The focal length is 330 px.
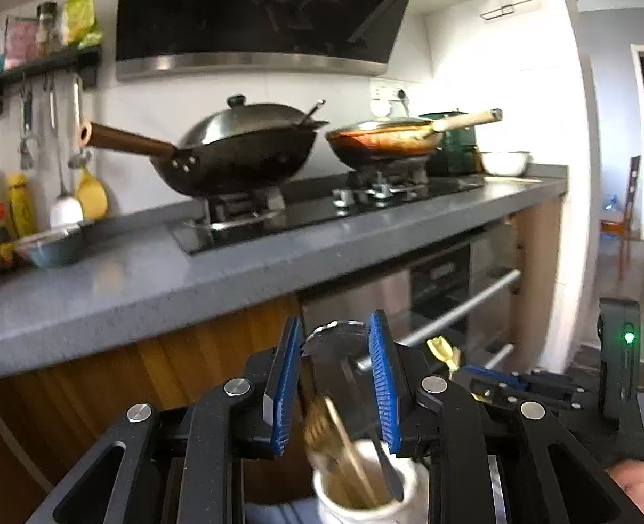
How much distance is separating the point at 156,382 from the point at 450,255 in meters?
0.54

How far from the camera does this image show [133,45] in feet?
1.92

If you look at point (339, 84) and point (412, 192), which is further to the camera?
point (339, 84)

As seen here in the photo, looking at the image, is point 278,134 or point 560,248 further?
point 560,248

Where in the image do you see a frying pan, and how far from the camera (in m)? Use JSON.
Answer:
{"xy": [385, 142], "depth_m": 0.712}

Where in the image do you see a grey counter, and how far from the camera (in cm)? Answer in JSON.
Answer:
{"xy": [177, 275], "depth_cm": 35.7}

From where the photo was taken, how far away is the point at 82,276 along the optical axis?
1.312 feet

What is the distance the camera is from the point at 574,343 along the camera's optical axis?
3.517ft

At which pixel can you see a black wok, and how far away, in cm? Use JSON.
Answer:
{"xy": [236, 158], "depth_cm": 51.2}

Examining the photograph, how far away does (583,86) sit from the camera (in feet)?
2.34

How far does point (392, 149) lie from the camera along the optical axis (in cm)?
72.4

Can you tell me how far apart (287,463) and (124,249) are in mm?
482

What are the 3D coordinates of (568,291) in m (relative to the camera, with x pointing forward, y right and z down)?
(0.984, 0.924, 0.125)

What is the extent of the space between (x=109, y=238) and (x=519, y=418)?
850mm

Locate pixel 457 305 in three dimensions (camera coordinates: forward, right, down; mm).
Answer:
(644, 282, 94)

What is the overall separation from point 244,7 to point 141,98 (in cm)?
37.2

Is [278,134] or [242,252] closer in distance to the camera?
[242,252]

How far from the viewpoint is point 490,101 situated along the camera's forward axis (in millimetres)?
1049

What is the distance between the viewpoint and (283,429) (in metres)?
0.07

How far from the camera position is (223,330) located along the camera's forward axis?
1.268 feet
